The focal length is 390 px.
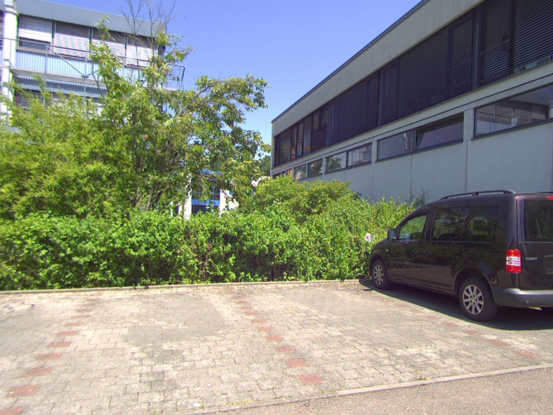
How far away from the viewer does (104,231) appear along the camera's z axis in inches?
299

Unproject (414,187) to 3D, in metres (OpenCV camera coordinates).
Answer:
(5.23, -0.74, 14.78)

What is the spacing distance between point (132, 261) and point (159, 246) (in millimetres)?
752

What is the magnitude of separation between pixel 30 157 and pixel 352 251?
23.6ft

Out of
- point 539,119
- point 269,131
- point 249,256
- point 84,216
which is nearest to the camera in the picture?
point 84,216

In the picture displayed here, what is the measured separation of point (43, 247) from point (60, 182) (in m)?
1.43

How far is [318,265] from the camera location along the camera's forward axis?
9.17 meters

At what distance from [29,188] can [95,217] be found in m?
1.57

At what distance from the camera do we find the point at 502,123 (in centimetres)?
1168

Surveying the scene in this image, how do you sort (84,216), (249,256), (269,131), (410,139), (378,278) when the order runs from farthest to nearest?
(269,131) → (410,139) → (249,256) → (378,278) → (84,216)

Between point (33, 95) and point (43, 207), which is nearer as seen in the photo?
point (43, 207)

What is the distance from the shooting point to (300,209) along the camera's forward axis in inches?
682

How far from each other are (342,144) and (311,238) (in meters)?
12.3

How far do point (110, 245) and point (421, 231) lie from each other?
5800mm

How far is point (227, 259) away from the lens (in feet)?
27.4

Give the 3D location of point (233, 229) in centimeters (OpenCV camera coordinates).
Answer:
(-89, 45, 826)

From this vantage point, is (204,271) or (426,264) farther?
(204,271)

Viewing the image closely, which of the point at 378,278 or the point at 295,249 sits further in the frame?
the point at 295,249

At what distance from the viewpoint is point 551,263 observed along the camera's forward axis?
5222 millimetres

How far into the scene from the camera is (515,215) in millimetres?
5238

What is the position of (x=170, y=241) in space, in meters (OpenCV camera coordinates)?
(-2.13, 0.66, 7.97)

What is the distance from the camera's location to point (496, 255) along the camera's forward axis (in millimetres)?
5362

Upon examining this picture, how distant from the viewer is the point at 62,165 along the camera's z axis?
7615 mm
